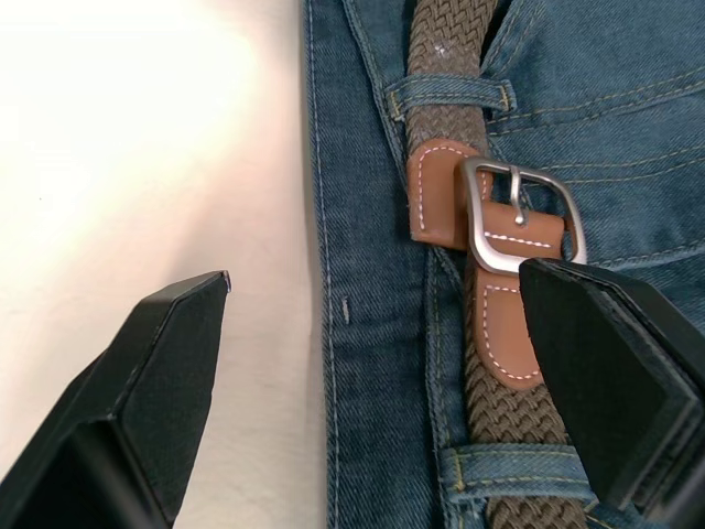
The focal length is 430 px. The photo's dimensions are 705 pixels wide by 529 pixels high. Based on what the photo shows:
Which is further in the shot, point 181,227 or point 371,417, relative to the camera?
point 181,227

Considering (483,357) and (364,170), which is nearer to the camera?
(483,357)

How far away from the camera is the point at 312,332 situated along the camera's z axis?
0.465 ft

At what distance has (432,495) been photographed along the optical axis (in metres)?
0.112

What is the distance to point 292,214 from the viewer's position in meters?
0.157

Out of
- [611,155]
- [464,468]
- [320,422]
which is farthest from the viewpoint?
[611,155]

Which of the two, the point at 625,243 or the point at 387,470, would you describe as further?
the point at 625,243

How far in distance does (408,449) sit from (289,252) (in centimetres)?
7.4

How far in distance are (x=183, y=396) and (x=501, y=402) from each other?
0.081 m

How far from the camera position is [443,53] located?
0.162 meters

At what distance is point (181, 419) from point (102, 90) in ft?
0.512

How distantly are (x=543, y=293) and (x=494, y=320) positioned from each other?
1.32 inches

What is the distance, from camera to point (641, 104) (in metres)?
0.169

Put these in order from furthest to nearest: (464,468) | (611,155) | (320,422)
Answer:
(611,155), (320,422), (464,468)

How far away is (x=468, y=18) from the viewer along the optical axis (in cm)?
16.9

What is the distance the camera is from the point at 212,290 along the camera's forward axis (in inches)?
3.66

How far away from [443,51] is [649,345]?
13.6 centimetres

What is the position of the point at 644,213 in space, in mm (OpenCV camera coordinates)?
(103, -16, 150)

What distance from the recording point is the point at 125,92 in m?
0.173

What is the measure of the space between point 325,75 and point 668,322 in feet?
0.474

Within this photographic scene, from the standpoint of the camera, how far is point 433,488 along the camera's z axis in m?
0.112

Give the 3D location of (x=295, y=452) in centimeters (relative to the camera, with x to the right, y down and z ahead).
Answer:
(-1.7, 5.8, 12.8)

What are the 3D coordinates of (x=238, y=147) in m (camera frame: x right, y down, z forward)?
(-0.044, -0.042, 0.166)
